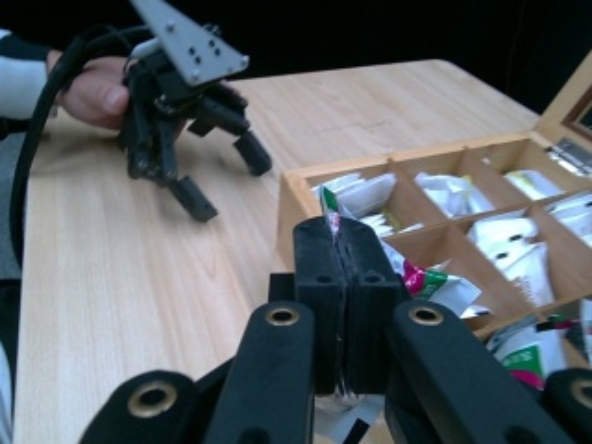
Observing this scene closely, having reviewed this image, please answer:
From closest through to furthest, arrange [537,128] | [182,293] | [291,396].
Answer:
1. [291,396]
2. [182,293]
3. [537,128]

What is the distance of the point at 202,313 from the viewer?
272mm

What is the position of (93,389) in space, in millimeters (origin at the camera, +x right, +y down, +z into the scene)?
(-116, 96, 230)

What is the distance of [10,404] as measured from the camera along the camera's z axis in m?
0.281

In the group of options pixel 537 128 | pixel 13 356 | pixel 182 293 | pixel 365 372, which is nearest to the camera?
pixel 365 372

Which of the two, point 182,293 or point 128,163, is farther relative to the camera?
point 128,163

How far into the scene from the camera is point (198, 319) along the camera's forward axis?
10.56 inches

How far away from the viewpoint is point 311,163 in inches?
16.17

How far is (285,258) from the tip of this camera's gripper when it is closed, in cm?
19.2

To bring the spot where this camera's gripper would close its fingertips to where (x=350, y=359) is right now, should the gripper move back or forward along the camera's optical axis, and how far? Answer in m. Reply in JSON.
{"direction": "back", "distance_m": 0.034}

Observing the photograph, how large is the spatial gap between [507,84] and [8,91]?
1.576 meters

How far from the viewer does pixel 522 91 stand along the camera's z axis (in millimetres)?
1453

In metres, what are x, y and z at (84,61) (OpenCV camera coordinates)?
(-0.172, -0.130, 0.325)

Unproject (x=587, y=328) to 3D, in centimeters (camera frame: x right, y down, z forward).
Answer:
(14.2, 5.2, 19.4)

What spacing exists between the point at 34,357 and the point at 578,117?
42.5cm

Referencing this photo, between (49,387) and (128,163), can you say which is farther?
(128,163)

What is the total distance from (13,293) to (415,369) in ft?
1.326

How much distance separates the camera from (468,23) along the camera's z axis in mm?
1425

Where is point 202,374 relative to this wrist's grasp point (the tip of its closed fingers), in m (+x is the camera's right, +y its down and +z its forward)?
(-0.065, 0.085, 0.129)

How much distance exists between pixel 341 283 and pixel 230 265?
0.772ft

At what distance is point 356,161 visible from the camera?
11.27 inches

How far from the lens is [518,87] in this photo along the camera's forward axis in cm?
145.8

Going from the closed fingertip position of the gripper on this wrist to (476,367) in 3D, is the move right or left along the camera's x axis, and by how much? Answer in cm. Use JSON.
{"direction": "right", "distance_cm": 1.7}

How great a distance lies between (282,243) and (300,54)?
1209 millimetres

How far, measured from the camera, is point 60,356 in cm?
24.3

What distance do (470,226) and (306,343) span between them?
0.717ft

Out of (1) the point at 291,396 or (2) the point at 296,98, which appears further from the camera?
(2) the point at 296,98
